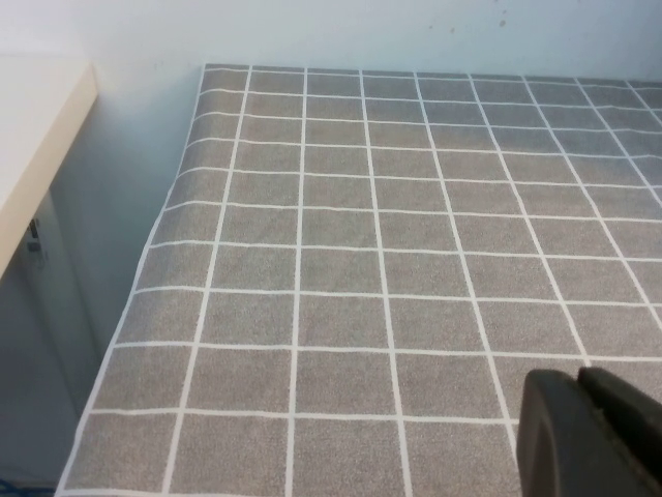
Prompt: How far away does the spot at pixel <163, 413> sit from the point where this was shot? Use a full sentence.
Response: The spot at pixel <163, 413> is at a depth of 0.287 m.

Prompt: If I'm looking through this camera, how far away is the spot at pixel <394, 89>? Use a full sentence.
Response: Measured from the camera, the spot at pixel <394, 89> is 0.566 m away.

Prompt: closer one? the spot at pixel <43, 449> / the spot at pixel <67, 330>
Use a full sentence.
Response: Between the spot at pixel <43, 449> and the spot at pixel <67, 330>, the one closer to the camera is the spot at pixel <67, 330>.

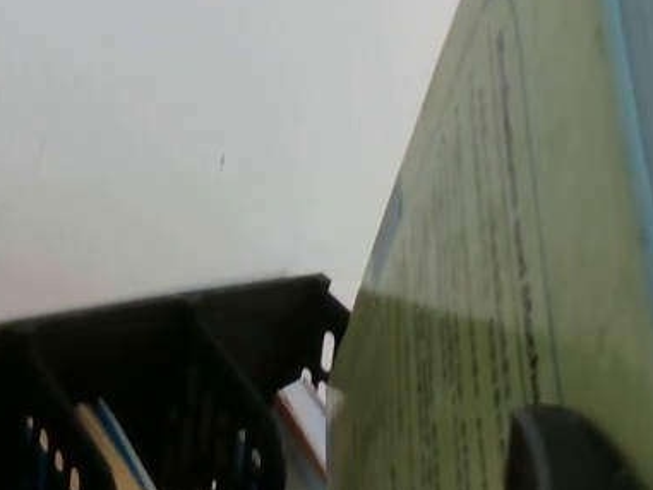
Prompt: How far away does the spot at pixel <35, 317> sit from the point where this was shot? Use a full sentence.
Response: The spot at pixel <35, 317> is at a depth of 0.463 m.

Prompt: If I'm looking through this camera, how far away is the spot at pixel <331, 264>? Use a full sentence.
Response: Measured from the camera, the spot at pixel <331, 264> is 0.567 m away.

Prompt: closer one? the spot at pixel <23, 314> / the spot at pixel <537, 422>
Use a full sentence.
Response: Between the spot at pixel <23, 314> and the spot at pixel <537, 422>, the one closer to the camera is the spot at pixel <537, 422>.

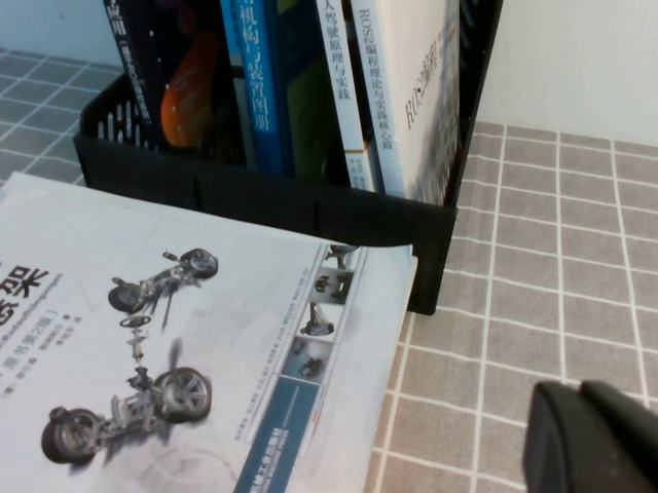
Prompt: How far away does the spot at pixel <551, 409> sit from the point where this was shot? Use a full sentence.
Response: The spot at pixel <551, 409> is at a depth of 0.104 m.

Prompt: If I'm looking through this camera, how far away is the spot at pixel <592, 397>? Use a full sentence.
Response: Measured from the camera, the spot at pixel <592, 397> is 0.106 m away.

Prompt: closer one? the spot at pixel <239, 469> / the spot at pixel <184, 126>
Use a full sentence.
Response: Between the spot at pixel <239, 469> and the spot at pixel <184, 126>, the one closer to the camera is the spot at pixel <239, 469>.

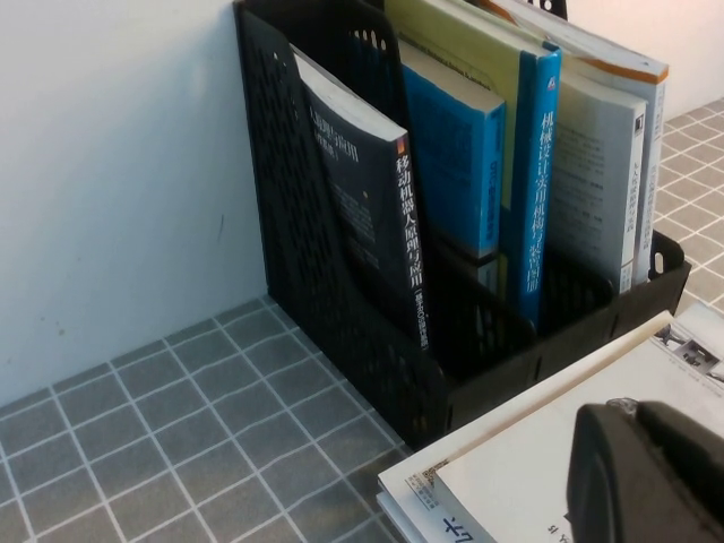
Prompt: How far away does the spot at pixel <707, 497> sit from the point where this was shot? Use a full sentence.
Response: The spot at pixel <707, 497> is at a depth of 0.085 m.

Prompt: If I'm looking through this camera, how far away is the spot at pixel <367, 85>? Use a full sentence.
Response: Measured from the camera, the spot at pixel <367, 85> is 0.539 m away.

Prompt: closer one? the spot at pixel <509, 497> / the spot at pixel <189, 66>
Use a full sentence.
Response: Between the spot at pixel <509, 497> and the spot at pixel <189, 66>, the one closer to the camera is the spot at pixel <509, 497>.

